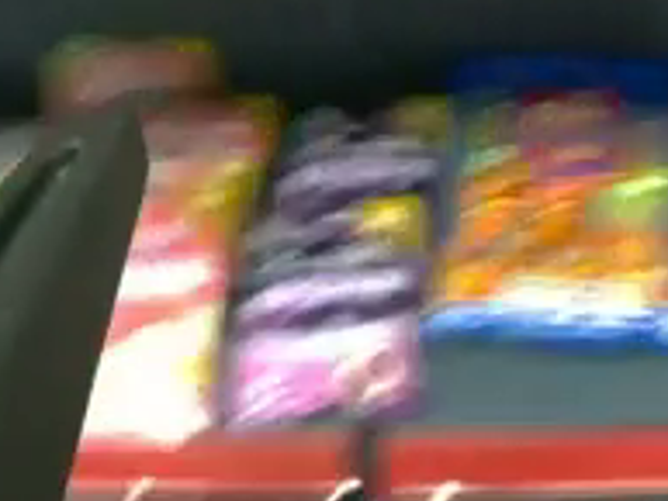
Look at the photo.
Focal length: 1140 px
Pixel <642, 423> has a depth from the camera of 64.6 centimetres.
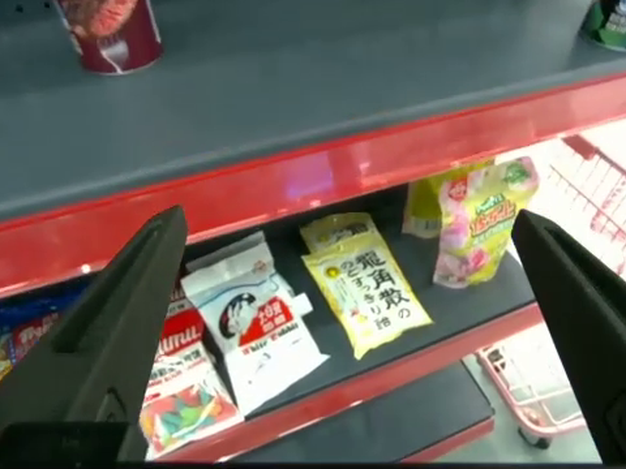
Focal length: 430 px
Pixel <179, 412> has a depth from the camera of 54.4 centimetres.
